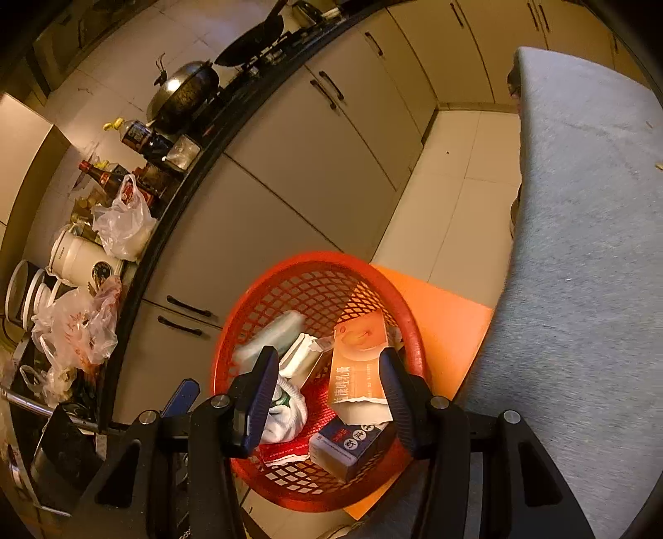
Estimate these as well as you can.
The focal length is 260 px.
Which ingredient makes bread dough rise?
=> Yeast
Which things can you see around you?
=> Basket, boxes, bottles, plastic bags, pans, plates, cabinets
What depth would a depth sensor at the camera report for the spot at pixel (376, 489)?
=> 11.1 centimeters
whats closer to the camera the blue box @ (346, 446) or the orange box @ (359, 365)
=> the blue box
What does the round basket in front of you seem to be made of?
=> It seems to be made of plastic.
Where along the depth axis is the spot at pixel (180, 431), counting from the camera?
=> 6.2 centimeters
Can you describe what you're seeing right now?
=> I see a tilted view of a kitchen, with my gripper over a basket of boxes and other items, and a dark counter holding bottles, bags and pans.
